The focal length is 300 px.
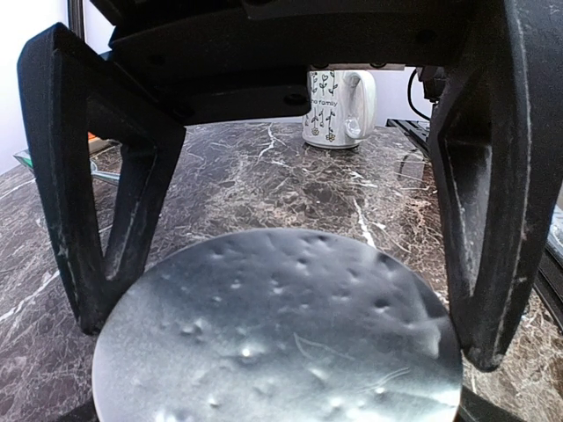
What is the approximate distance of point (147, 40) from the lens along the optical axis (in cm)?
6.9

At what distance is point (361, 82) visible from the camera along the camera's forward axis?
0.321 m

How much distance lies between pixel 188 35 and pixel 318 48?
0.036 metres

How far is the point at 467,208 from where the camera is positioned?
0.217ft

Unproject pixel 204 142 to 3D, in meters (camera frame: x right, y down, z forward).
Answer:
(-0.105, -0.104, 0.437)

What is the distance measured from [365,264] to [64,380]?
0.145m

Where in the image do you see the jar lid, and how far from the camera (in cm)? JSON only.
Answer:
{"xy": [273, 369], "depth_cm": 5.3}

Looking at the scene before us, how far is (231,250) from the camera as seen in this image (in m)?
0.085

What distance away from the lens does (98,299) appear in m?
0.064

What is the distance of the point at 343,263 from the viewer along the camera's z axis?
0.080 m

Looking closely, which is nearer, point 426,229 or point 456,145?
point 456,145

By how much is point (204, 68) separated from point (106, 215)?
215mm

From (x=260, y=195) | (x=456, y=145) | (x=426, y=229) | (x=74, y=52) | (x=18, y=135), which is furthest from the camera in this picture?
(x=18, y=135)

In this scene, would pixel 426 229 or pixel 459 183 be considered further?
pixel 426 229

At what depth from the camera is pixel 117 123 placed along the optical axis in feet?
0.256

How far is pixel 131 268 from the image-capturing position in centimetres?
7.9

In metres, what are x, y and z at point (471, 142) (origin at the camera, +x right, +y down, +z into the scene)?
(0.058, -0.020, 0.074)

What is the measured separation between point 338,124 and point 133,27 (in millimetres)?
327
